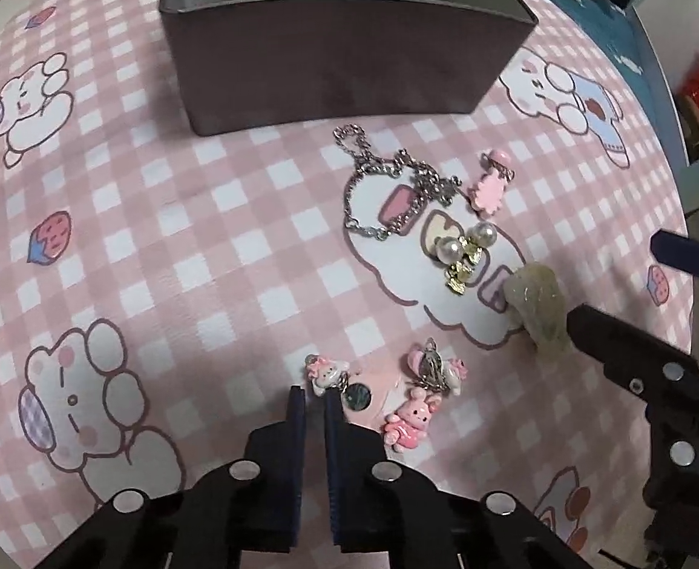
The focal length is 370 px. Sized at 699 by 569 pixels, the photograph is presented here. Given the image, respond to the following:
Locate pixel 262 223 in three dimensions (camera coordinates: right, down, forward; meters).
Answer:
(-0.033, -0.024, 0.139)

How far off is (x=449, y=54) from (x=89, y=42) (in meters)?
0.20

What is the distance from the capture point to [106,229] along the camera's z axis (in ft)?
0.41

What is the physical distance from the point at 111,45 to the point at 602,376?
32.3 cm

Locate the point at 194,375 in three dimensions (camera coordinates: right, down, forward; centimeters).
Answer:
(-5.5, 3.2, 12.1)

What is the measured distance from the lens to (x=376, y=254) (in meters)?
0.14

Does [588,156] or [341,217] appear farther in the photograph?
[588,156]

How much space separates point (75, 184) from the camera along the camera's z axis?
0.13 metres

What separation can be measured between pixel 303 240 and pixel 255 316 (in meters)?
0.03

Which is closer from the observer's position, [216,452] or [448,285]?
[216,452]

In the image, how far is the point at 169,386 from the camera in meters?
0.12

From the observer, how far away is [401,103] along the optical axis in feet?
0.51

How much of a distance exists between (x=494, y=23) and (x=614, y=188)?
0.14 metres

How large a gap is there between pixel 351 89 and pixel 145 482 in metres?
0.17

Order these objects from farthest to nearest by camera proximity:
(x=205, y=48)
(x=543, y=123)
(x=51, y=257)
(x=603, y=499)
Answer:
(x=543, y=123), (x=603, y=499), (x=51, y=257), (x=205, y=48)

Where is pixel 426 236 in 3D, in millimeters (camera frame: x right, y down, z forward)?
(32, -20, 152)

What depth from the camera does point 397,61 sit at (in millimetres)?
127

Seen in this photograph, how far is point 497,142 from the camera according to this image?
0.17m

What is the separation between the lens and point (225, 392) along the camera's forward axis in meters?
0.12

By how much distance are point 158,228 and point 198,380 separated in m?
0.06

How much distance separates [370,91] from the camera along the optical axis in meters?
0.14

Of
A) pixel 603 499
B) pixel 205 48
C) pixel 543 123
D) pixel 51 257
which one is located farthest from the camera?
pixel 543 123
